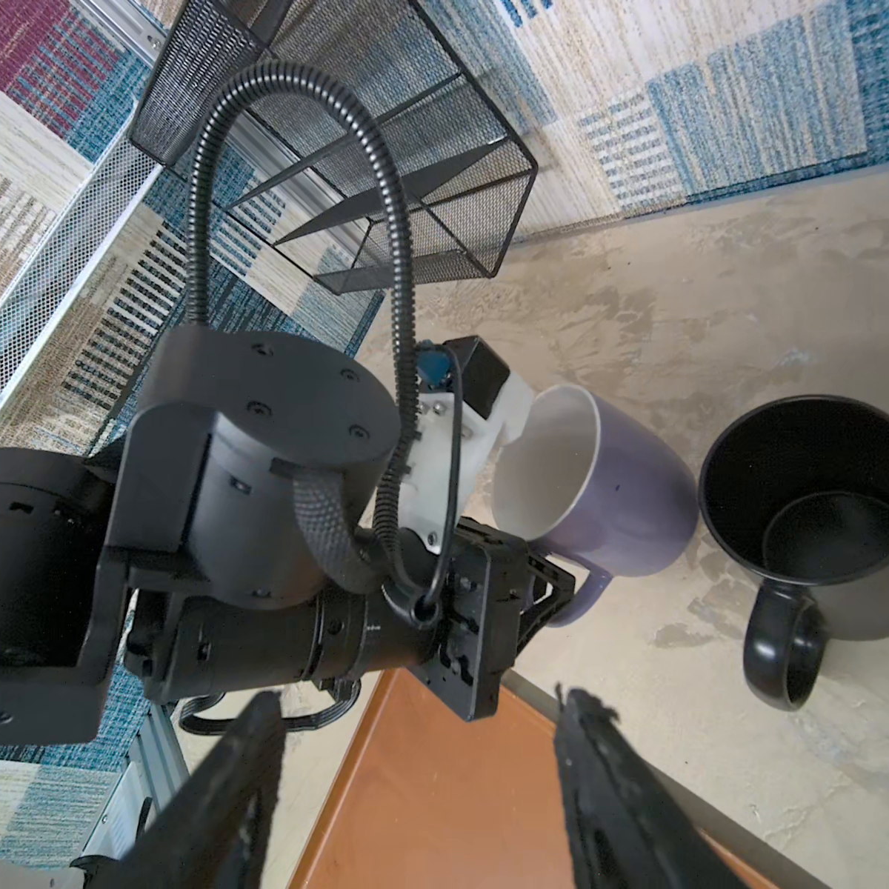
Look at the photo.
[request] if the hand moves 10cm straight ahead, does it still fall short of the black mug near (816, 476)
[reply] Yep.
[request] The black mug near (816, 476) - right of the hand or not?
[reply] Yep.
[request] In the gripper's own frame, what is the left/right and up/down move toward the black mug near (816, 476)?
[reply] 21.6cm right / 5.1cm down.
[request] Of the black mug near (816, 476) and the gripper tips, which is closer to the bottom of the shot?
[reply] The gripper tips.
